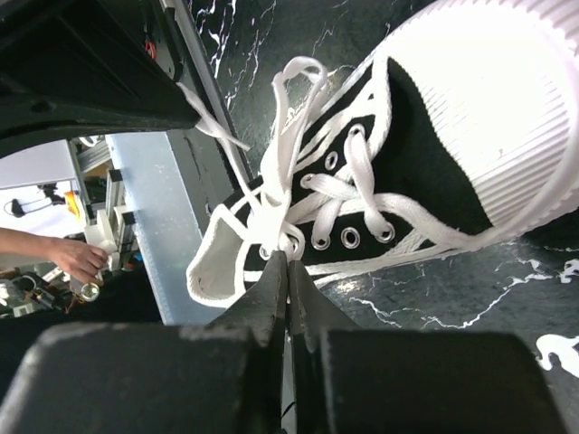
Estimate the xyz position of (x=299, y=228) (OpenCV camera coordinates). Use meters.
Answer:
(0.003, 0.003, 0.159)

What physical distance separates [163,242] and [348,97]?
1.801ft

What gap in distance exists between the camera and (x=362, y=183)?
136 mm

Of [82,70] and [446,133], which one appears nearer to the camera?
[446,133]

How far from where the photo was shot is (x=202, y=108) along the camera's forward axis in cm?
21.0

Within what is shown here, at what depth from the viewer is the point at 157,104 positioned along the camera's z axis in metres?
0.194

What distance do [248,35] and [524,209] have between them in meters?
0.240

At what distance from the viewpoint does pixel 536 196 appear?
0.101 meters

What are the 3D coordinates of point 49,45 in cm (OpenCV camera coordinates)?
(-11.5, -8.3, 16.5)

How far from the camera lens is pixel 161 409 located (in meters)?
0.030

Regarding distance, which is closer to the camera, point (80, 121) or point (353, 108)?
point (353, 108)

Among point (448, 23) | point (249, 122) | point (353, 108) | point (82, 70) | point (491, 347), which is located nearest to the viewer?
point (491, 347)

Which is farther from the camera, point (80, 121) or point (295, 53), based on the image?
point (295, 53)

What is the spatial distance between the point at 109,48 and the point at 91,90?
2.7 centimetres

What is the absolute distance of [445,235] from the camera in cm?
12.0

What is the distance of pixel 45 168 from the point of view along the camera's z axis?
2.084 metres

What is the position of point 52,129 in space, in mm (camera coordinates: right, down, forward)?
(-118, -45, 172)

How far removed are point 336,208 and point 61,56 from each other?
0.495ft

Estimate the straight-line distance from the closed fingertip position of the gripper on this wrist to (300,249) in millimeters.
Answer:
11

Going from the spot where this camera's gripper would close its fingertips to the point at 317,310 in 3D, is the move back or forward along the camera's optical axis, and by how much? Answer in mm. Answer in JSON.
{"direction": "back", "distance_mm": 60}

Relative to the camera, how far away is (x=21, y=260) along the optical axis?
0.929 meters

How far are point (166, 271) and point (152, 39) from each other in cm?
40.3

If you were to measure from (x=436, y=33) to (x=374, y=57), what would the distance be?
0.030m

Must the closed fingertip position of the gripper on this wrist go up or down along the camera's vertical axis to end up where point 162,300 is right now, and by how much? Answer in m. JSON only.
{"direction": "down", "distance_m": 0.151}

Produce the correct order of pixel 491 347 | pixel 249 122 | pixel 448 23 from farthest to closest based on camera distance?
1. pixel 249 122
2. pixel 448 23
3. pixel 491 347

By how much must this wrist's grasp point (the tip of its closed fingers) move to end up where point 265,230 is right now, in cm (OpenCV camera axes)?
(-1.0, -1.5, 0.6)

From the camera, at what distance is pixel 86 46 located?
0.172 meters
